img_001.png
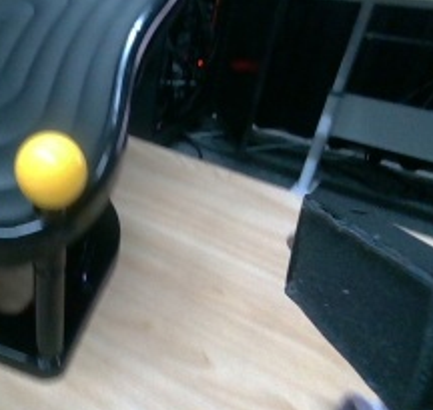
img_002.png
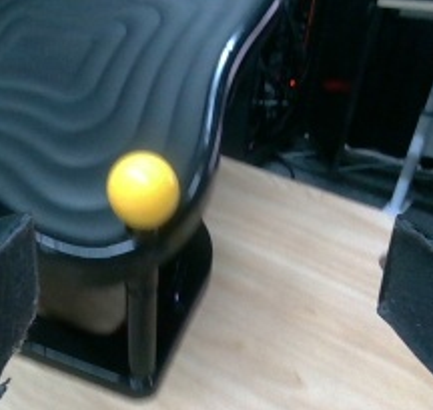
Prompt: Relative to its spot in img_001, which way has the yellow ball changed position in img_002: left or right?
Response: right

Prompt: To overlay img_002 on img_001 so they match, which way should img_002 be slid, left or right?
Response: left

